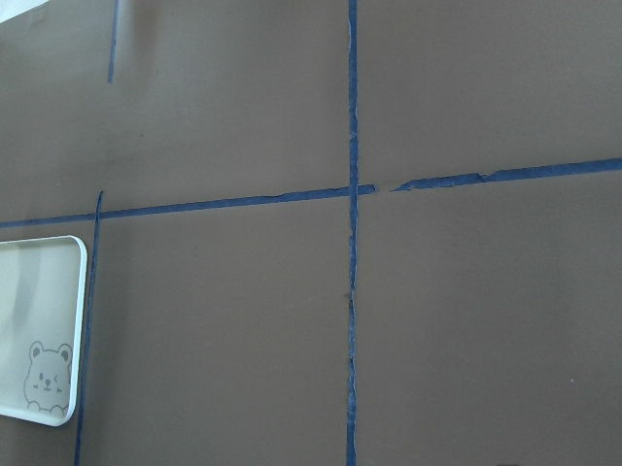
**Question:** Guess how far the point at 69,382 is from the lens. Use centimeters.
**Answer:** 63.0 cm

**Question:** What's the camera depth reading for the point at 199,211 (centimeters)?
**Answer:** 56.6 cm

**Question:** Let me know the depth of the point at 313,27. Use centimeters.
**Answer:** 52.4 cm

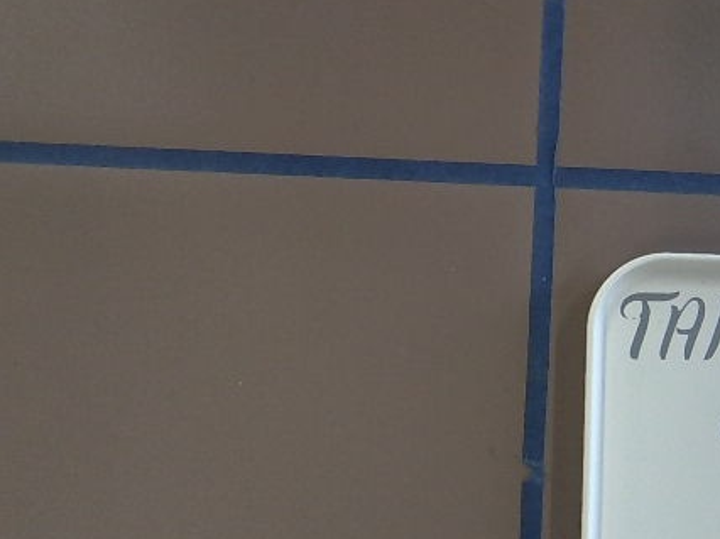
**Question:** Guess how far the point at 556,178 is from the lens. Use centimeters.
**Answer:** 36.0 cm

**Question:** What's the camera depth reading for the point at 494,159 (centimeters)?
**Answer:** 36.2 cm

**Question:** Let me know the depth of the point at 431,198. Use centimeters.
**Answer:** 36.3 cm

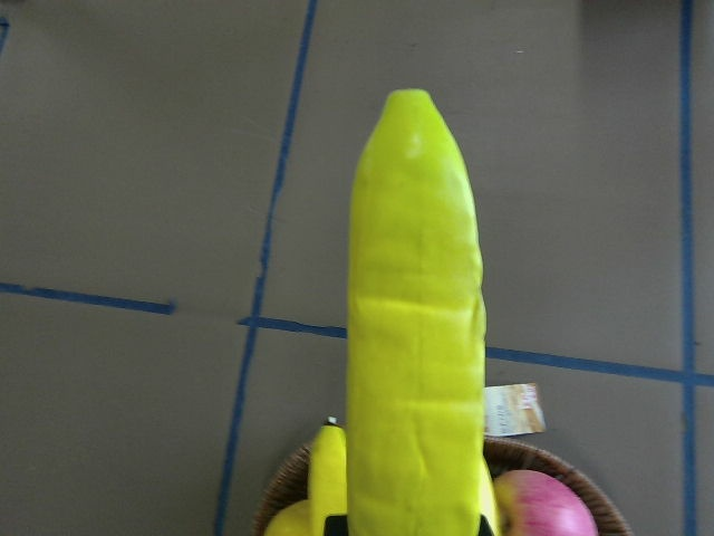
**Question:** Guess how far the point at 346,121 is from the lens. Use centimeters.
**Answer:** 55.6 cm

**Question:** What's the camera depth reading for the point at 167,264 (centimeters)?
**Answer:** 54.8 cm

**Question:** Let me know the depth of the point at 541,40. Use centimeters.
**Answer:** 54.4 cm

